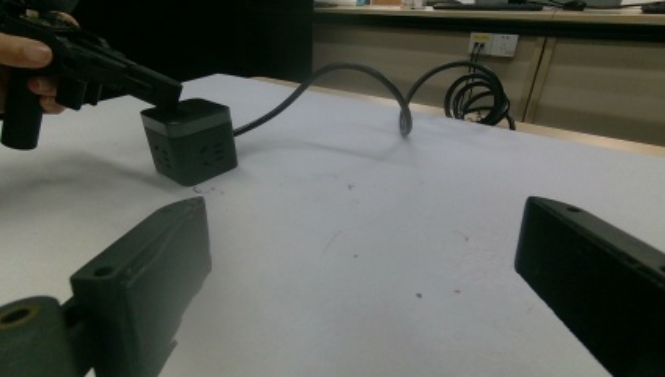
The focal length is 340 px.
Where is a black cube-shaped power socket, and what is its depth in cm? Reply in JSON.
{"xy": [190, 129], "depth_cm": 27.4}
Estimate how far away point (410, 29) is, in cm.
145.8
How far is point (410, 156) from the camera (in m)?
0.338
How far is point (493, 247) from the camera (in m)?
0.219
